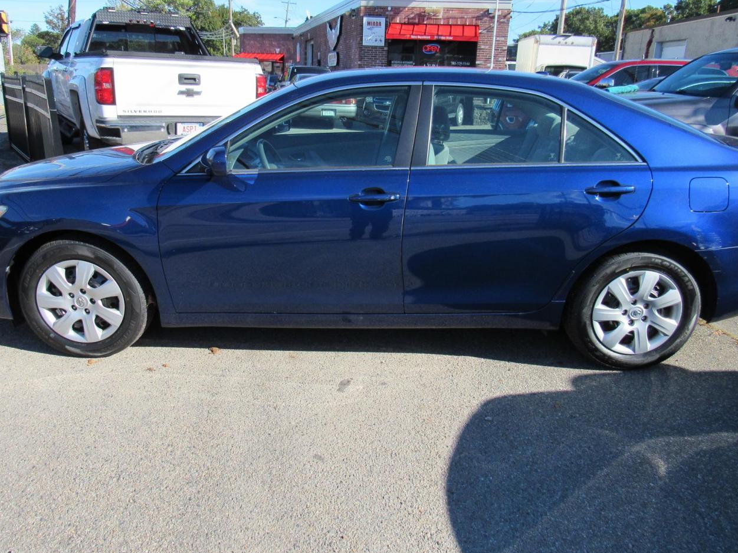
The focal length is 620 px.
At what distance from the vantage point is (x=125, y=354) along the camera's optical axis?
3812 mm

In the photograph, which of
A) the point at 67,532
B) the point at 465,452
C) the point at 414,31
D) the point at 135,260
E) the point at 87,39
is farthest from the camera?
the point at 414,31

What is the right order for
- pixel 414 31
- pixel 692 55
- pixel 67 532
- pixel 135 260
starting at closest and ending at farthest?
pixel 67 532 < pixel 135 260 < pixel 414 31 < pixel 692 55

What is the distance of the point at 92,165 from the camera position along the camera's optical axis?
150 inches

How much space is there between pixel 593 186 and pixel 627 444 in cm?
137

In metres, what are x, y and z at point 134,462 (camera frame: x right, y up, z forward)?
(-1.06, -0.84, 2.80)

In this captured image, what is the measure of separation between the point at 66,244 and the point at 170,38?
746 cm

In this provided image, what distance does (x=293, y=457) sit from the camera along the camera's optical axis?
2870mm

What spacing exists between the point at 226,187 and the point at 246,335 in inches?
44.1

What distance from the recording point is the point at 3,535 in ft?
7.73

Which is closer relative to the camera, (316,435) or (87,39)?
(316,435)

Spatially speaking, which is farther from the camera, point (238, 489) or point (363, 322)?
point (363, 322)

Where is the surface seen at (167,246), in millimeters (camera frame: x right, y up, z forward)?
(-1128, 170, 3481)

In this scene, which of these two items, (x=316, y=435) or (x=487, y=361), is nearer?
(x=316, y=435)

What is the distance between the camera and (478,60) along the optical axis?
87.6ft

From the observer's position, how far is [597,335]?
3634 millimetres

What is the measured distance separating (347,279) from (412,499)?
4.37ft

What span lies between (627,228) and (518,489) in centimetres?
161

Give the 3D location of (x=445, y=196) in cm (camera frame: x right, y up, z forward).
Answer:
(42, 44, 341)

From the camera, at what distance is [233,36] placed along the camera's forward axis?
193 feet

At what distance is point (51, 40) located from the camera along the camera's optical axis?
77.6 metres

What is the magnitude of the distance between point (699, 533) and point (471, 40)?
26.4m

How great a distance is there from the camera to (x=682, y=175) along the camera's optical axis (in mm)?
3470
